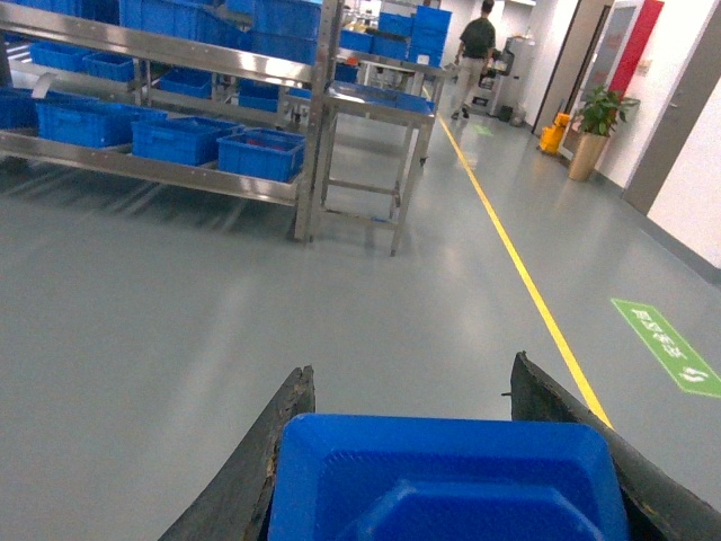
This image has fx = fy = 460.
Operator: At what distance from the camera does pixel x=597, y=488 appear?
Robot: 6.3cm, roughly.
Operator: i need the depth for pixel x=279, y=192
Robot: It's roughly 221.9cm from the lens.
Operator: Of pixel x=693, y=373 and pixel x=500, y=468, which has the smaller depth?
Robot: The closer one is pixel x=500, y=468.
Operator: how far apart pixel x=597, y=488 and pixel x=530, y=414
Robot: I'd say 1.8cm.
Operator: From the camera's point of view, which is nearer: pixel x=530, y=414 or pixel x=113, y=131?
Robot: It looks like pixel x=530, y=414 is nearer.
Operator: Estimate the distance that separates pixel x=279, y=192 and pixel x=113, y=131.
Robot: I'd say 88.7cm.
